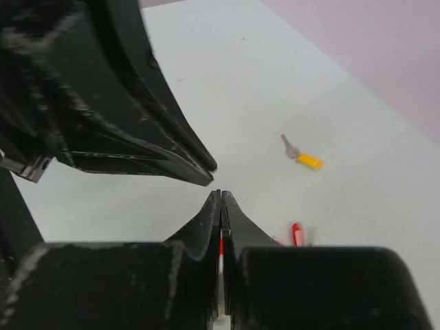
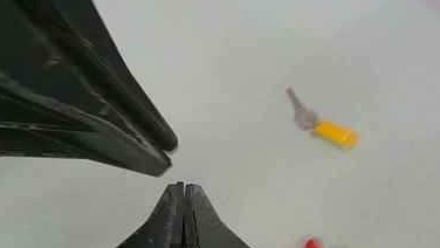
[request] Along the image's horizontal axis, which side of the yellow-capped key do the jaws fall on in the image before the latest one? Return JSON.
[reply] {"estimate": "left"}
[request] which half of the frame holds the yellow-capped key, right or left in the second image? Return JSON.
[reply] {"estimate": "right"}
